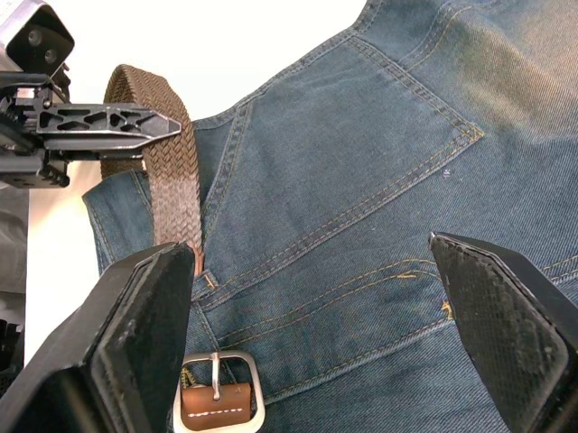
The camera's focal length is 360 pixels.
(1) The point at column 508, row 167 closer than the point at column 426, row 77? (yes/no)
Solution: yes
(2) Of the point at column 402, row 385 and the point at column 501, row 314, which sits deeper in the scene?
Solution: point at column 402, row 385
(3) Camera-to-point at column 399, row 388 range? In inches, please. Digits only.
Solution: 7.1
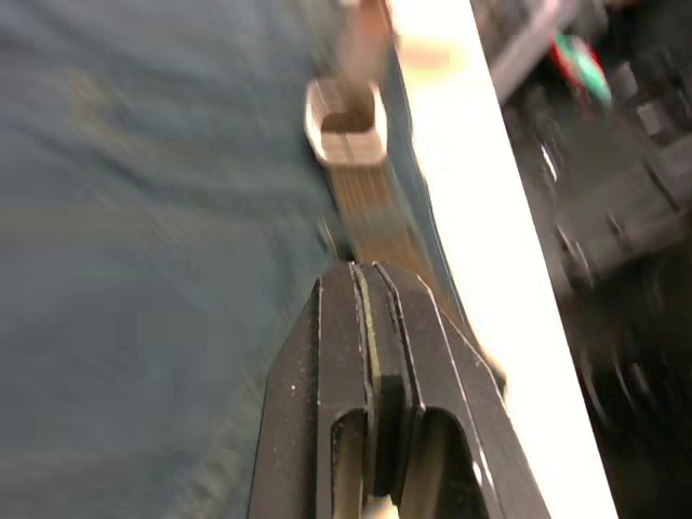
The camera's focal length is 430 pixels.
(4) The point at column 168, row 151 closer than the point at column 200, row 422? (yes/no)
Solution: no
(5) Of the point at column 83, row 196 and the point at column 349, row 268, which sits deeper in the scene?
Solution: point at column 83, row 196
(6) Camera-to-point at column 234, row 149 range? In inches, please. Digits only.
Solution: 9.7
